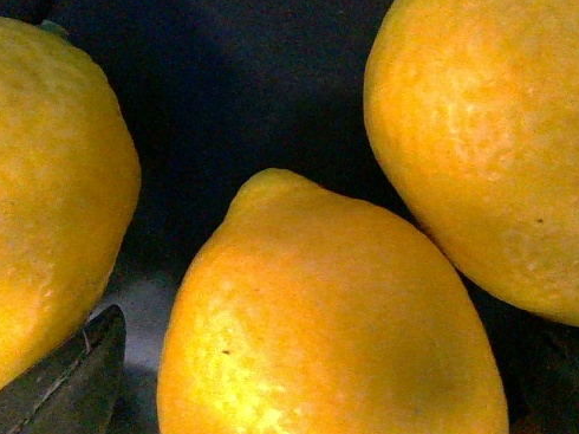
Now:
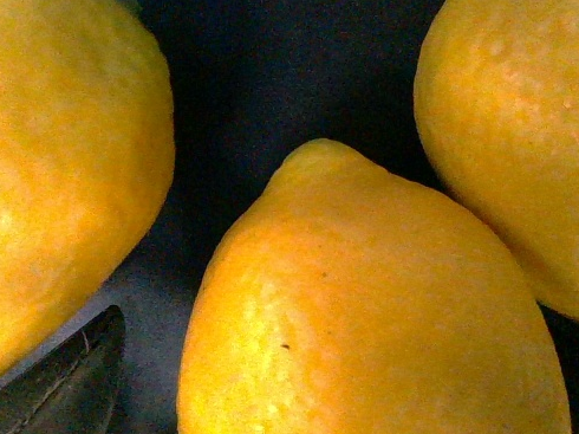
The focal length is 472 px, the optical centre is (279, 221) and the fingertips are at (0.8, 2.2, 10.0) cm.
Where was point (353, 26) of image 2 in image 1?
[312, 54]
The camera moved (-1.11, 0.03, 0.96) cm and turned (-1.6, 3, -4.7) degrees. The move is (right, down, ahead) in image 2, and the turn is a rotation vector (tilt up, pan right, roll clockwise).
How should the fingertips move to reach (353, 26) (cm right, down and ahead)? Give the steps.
Same point in image 1: (312, 54)
Lens distortion: small
Corrected for the turn = (312, 54) rotated by (1.6, -3, 4.7) degrees = (302, 42)
Parallax in x = 302 − 353 = -51 px
Pixels from centre = 302 − 279 = 23 px
Depth = (focal length × move right − pixels from centre × move ahead) ÷ parallax = (472 × (-1.11) − 23 × 0.96) ÷ (-51) = (-523.92 − 22.08) ÷ (-51) = -546 ÷ (-51) = 10.7 cm
Right of the camera = (x − centre x) × depth ÷ focal length = (353 − 279) × 10.7 ÷ 472 = 1.7 cm
Down from the camera = (y − centre y) × depth ÷ focal length = (26 − 221) × 10.7 ÷ 472 = -4.4 cm
From the fingertips = (right, down, depth) − fingertips = (1.7, -4.4, 10.7) − (0.8, 2.2, 10.0) = (0.9, -6.6, 0.7) cm
Between the fingers? no
